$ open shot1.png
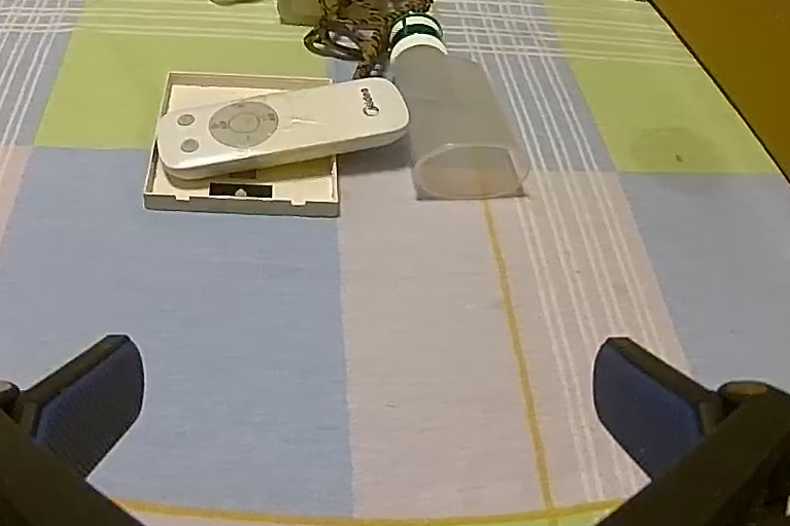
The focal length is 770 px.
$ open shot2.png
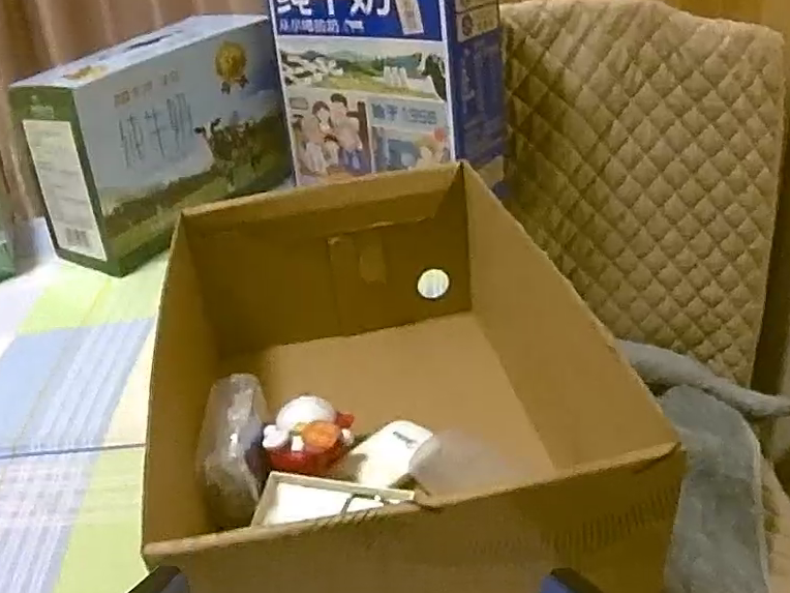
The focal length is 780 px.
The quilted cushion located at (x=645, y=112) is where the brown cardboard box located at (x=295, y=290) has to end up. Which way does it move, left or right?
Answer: Right
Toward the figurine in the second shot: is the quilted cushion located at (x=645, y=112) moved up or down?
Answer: Down
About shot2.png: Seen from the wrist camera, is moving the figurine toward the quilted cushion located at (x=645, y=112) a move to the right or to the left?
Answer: Right
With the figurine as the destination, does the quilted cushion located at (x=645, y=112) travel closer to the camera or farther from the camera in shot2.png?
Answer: Closer
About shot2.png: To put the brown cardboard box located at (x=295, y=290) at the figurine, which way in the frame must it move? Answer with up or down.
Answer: Down
